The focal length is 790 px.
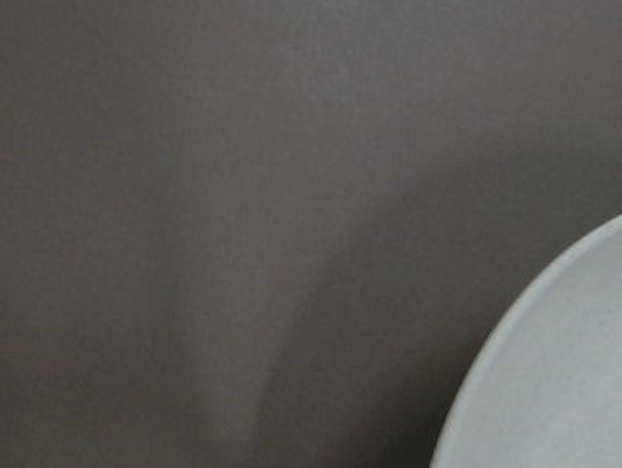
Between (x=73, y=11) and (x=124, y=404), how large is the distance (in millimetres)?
98

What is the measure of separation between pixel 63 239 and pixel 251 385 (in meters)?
0.057

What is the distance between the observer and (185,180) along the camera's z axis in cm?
19.8

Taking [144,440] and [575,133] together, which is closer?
[144,440]

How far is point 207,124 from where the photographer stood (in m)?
0.202

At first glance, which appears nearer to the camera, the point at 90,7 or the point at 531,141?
the point at 90,7

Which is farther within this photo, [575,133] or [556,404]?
[575,133]

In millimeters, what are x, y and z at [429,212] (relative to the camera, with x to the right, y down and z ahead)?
(34, -6, 221)

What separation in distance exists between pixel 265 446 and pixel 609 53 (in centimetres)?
16.4

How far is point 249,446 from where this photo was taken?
19.5 cm

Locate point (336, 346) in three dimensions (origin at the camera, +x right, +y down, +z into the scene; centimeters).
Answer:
(0.7, 2.9, 20.6)

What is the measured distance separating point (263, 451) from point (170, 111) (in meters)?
0.088

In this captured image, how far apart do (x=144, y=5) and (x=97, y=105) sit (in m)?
0.030

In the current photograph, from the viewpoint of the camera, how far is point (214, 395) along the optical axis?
0.635ft

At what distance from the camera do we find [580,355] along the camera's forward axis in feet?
0.656

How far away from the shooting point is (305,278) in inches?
8.07

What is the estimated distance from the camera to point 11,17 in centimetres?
19.5

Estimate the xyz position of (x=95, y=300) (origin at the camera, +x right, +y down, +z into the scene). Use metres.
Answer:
(-0.051, 0.016, 0.191)

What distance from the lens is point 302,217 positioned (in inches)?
8.11

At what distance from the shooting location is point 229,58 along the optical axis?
20.7 centimetres

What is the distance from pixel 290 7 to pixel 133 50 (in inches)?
1.76
